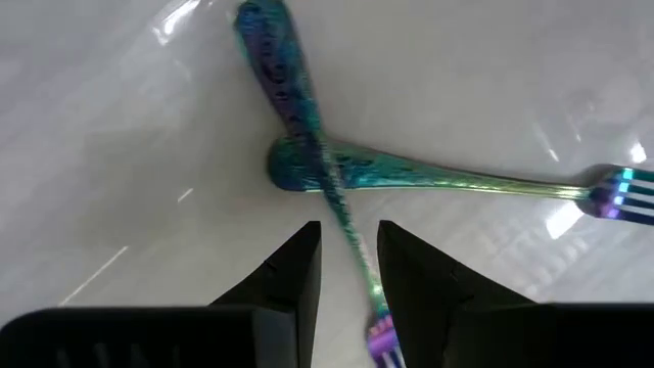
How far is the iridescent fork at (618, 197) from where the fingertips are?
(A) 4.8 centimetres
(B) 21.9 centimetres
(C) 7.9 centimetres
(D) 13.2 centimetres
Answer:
(D)
